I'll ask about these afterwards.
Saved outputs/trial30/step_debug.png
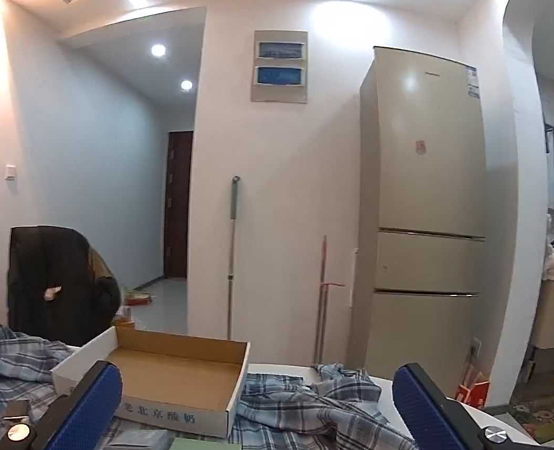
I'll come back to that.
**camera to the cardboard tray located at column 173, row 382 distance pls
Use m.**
0.39 m

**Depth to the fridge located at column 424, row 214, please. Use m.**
1.24 m

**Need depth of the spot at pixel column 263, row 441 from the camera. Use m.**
0.29 m

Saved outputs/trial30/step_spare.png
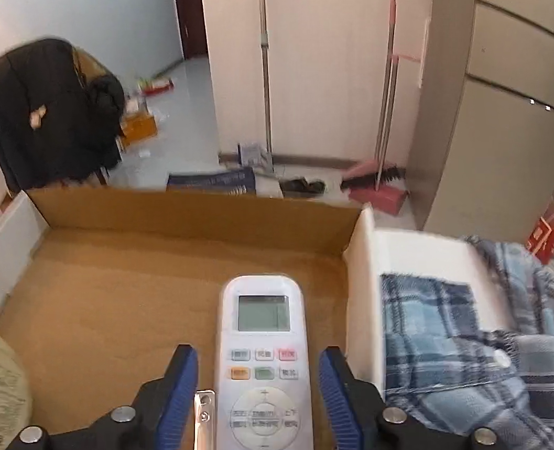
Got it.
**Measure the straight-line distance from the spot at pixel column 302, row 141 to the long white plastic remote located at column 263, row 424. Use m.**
1.51 m

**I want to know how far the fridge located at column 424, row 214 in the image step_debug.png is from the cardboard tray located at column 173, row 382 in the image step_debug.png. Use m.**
1.16 m

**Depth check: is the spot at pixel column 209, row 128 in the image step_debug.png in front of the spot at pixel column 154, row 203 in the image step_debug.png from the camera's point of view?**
yes

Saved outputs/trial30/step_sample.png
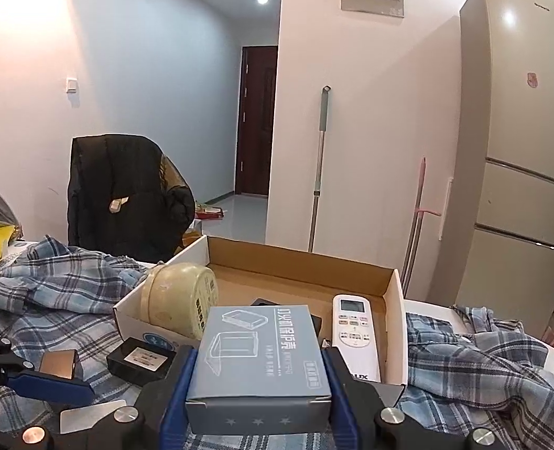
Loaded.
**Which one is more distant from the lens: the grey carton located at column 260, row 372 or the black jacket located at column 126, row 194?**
the black jacket

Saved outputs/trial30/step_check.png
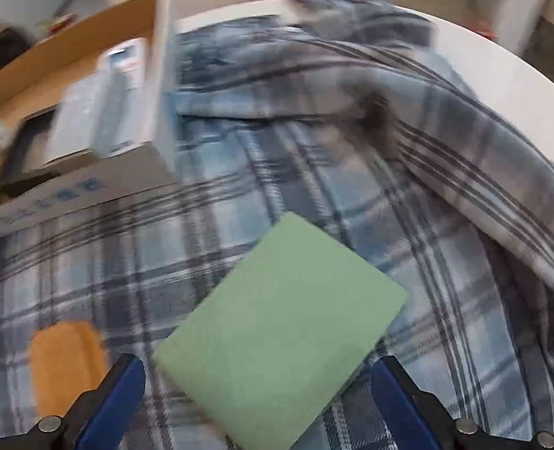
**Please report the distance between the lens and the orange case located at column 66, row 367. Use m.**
0.11 m

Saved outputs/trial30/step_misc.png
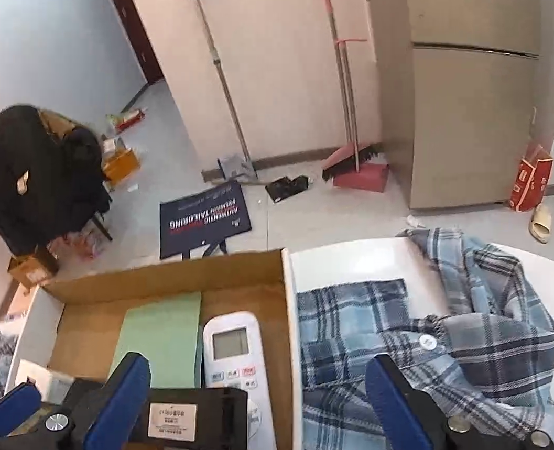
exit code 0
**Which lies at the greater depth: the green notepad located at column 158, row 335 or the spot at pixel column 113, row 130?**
the spot at pixel column 113, row 130

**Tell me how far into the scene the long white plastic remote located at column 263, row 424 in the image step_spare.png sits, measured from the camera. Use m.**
0.11 m

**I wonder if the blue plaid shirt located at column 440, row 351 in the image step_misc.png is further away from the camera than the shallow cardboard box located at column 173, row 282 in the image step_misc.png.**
no

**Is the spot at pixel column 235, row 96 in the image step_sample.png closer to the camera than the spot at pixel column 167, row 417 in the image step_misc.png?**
no

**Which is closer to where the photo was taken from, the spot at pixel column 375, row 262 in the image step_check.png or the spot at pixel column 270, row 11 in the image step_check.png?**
the spot at pixel column 375, row 262 in the image step_check.png

